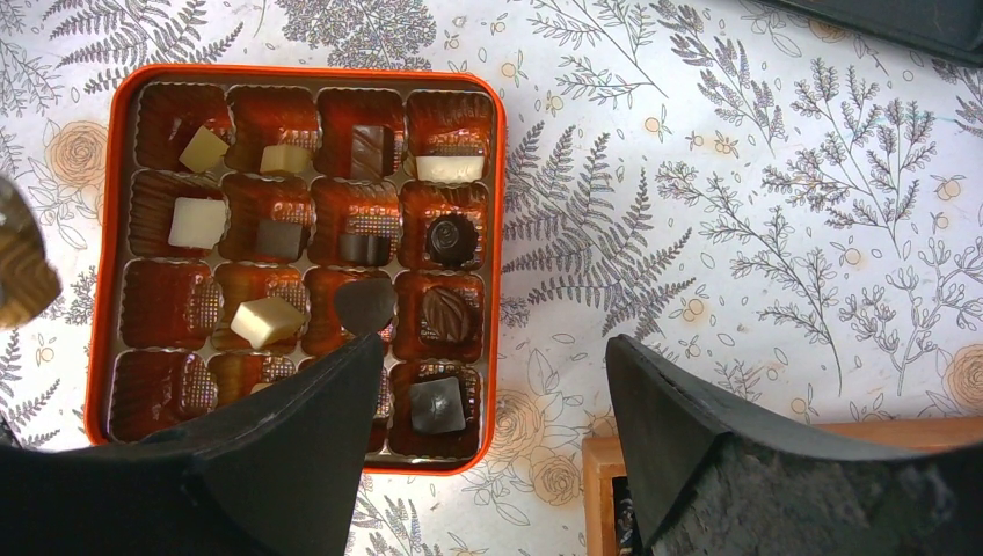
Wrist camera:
(1) If the glossy orange box seen at (175, 367) had to be moved to sit on the centre marker, should it go right or left?
(A) right
(B) left
Solution: (A) right
(2) If you had to point to where the glossy orange box seen at (175, 367) is, would you point left or right of centre?
(A) right
(B) left
Solution: (B) left
